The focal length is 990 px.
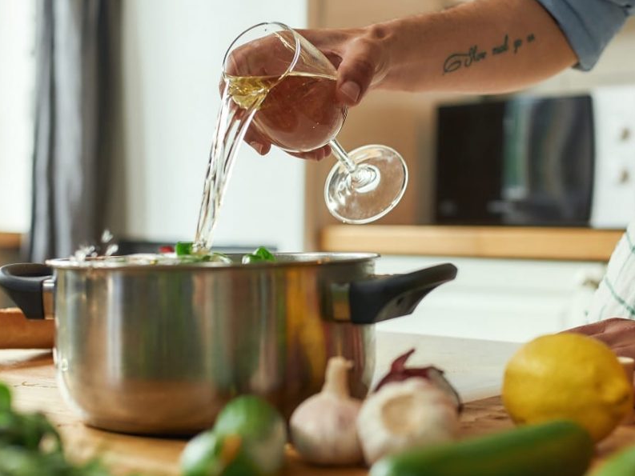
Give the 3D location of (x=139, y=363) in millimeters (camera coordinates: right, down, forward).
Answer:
(-114, 81, 636)

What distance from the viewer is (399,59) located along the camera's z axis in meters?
1.27

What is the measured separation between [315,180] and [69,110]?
741 mm

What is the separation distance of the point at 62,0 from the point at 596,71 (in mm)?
1525

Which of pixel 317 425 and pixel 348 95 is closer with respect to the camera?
pixel 317 425

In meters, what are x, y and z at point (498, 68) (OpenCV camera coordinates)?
(0.26, -0.24, 1.42)

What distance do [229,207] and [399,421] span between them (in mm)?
2100

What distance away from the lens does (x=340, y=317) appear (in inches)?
26.8

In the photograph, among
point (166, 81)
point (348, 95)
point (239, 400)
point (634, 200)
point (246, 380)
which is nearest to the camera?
point (239, 400)

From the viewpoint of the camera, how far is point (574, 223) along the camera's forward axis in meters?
2.40

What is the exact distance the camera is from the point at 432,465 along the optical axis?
44 cm

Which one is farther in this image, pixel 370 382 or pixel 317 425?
pixel 370 382

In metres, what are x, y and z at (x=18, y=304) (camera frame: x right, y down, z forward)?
(-0.25, 0.05, 0.82)

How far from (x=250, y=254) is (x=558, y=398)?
0.27 metres

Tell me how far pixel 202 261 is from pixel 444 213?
6.72 feet

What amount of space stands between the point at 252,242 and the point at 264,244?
40 millimetres

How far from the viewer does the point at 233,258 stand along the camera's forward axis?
2.57 feet

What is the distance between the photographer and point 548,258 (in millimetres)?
2142

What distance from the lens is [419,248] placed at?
7.52 ft

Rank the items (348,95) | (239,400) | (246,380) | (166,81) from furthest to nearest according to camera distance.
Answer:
(166,81) > (348,95) > (246,380) > (239,400)

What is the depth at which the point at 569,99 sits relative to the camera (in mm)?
2359

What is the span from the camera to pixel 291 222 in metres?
2.50

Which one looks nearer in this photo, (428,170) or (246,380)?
(246,380)
